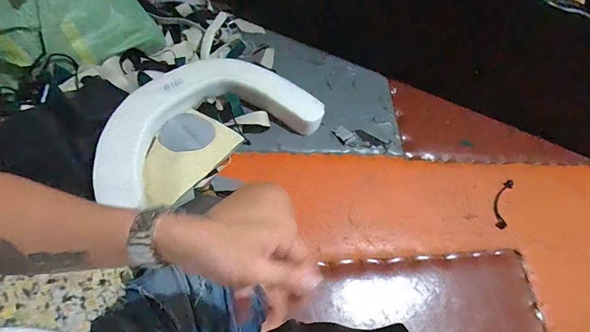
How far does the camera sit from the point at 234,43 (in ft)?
3.386

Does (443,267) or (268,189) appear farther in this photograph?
(443,267)

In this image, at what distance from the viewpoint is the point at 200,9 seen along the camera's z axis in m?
1.114

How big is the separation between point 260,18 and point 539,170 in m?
1.071

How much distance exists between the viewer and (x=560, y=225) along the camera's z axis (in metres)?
0.872

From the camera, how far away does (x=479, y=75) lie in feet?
3.346

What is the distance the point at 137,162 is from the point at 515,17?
3.312ft

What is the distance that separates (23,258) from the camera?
0.313 meters

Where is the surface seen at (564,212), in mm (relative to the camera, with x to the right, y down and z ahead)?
(676, 116, 887)

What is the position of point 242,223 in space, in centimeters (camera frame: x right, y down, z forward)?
(-9.2, 10.1, 62.3)

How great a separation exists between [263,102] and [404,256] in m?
0.511

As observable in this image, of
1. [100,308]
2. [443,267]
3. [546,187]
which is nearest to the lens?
[100,308]

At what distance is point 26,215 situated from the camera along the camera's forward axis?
12.30 inches

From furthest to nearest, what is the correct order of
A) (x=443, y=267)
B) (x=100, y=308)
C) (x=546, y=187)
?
(x=546, y=187)
(x=443, y=267)
(x=100, y=308)

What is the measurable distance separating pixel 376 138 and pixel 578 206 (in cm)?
53.3

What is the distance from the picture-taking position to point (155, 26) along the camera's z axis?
98.8 centimetres

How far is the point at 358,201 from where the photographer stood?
2.836 feet

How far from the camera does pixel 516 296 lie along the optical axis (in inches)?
30.66

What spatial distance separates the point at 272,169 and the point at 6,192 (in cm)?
61.8

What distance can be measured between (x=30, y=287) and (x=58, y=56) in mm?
486

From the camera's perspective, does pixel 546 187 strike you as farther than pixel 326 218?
Yes

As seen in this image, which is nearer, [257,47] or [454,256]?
[454,256]

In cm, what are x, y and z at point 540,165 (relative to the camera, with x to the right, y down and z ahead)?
(66.7, -0.1, 96.0)
